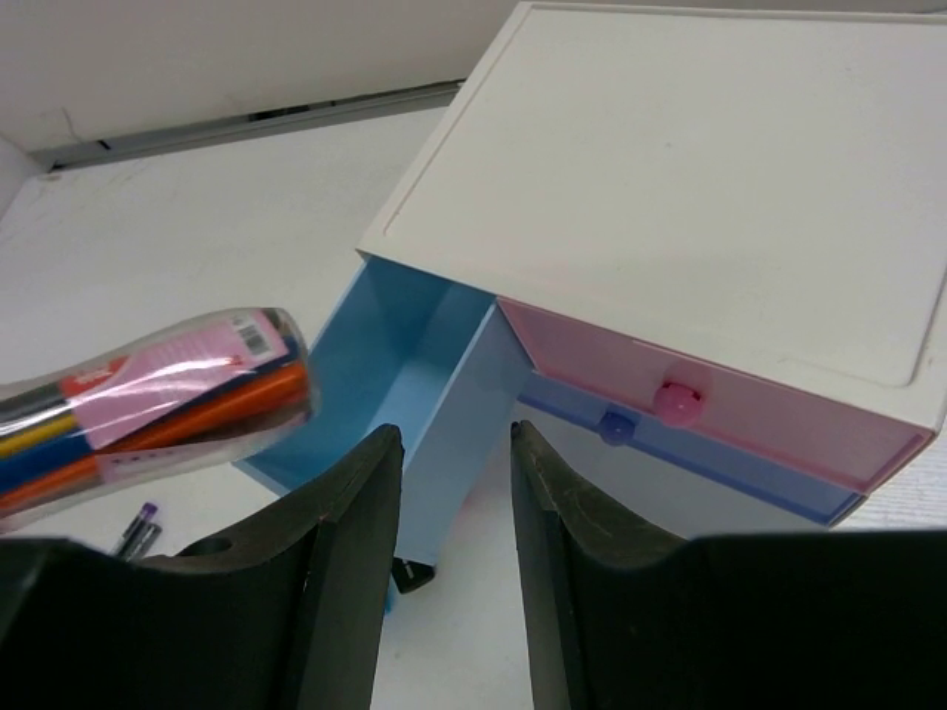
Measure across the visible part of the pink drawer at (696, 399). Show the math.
Real size ≈ 14.8 cm
Edge pixels: (524, 346), (903, 464)
Apparent size = √((903 − 524)² + (464 − 346)²) = 397 px
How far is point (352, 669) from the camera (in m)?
0.089
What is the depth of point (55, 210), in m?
0.701
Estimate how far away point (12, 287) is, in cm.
65.5
